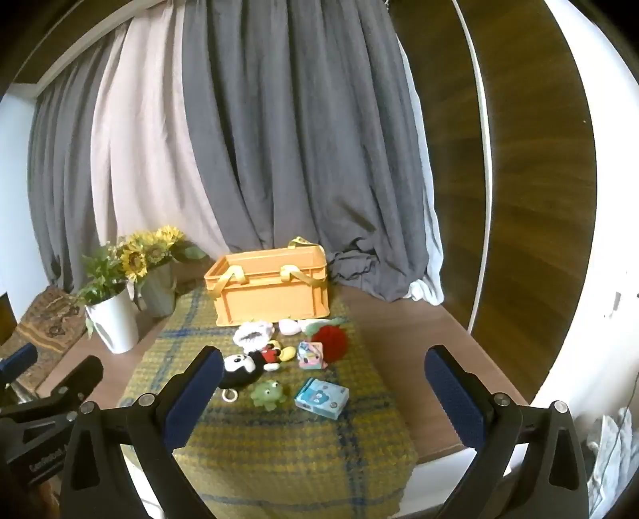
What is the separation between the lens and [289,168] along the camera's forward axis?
65.2 centimetres

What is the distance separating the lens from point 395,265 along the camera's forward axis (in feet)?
2.111

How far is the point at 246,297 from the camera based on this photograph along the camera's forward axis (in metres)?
0.570

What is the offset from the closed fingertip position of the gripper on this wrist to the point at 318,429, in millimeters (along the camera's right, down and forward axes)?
(-9, 191, 183)

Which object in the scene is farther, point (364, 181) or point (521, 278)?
point (364, 181)

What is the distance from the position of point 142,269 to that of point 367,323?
605 mm

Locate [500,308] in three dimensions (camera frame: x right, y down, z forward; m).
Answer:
(0.349, 0.067, 0.393)

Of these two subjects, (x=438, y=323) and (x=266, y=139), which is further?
(x=266, y=139)

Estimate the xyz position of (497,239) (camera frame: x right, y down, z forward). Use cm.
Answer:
(33.7, -6.9, 39.1)

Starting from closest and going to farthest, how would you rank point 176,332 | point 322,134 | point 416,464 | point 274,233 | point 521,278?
1. point 416,464
2. point 521,278
3. point 176,332
4. point 322,134
5. point 274,233

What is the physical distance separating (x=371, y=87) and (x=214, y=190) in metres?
0.546

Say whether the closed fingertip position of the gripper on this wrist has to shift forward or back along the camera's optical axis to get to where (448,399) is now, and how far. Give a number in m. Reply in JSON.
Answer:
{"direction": "back", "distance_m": 0.050}

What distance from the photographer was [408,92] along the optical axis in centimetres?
52.9

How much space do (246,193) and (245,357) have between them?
49.8 cm

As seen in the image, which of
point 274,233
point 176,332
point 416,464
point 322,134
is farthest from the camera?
point 274,233

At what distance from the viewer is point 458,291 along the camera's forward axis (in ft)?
1.811

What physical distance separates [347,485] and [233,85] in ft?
3.072

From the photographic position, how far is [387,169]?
0.556m

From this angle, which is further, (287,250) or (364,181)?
(287,250)

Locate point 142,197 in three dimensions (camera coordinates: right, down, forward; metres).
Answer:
(-0.612, -0.262, 0.635)

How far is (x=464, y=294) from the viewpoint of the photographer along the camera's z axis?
0.526 m

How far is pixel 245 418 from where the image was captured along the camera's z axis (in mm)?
330

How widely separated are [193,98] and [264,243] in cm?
56.3

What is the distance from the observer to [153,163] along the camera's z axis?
2.013 feet

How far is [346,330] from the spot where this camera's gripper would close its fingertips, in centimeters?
44.3

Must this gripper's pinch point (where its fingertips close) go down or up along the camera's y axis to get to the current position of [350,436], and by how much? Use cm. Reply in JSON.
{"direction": "down", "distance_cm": 19.4}

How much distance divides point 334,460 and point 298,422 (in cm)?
8.6
